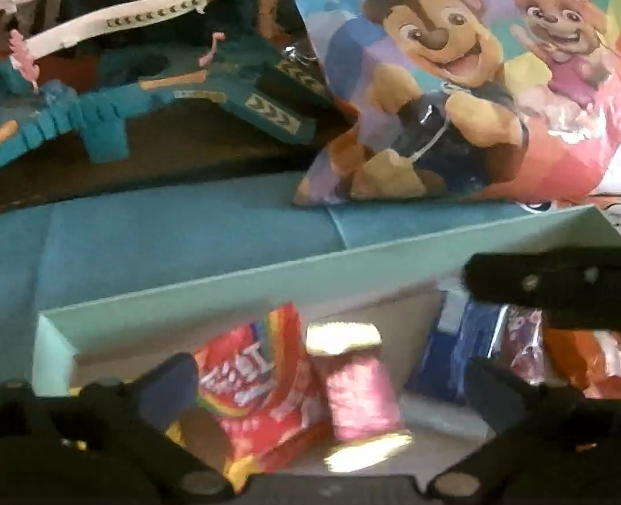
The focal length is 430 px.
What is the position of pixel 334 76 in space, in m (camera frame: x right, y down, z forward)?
(0.018, -0.136, 0.316)

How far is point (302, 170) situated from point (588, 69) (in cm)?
28.3

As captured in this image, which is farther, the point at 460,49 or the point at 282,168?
the point at 282,168

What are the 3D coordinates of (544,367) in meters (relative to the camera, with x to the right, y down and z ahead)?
(0.146, 0.072, 0.237)

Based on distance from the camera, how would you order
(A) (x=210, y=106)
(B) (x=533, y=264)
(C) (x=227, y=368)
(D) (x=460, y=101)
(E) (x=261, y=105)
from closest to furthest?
(B) (x=533, y=264) → (C) (x=227, y=368) → (D) (x=460, y=101) → (E) (x=261, y=105) → (A) (x=210, y=106)

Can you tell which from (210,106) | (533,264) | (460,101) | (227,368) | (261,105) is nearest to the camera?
(533,264)

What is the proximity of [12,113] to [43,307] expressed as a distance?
0.193 m

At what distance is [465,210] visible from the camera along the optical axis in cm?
33.9

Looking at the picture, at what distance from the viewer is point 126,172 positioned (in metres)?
0.354

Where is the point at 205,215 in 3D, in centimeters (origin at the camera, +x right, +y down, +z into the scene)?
(-8.2, -2.8, 33.1)

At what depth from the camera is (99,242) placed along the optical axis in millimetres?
308

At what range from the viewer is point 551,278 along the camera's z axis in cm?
11.4

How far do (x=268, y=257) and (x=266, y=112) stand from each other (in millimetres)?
134

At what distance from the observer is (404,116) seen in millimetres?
296

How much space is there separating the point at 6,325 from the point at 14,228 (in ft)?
0.346

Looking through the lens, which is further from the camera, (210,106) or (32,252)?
(210,106)

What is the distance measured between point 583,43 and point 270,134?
0.316 metres

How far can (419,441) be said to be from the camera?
0.219 metres

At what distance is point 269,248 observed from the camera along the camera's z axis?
1.021 feet

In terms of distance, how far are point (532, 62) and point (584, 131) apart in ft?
0.243

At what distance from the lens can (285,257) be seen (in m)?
0.306

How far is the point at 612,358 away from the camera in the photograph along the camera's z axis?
22.6 cm

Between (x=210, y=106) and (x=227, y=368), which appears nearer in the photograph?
(x=227, y=368)
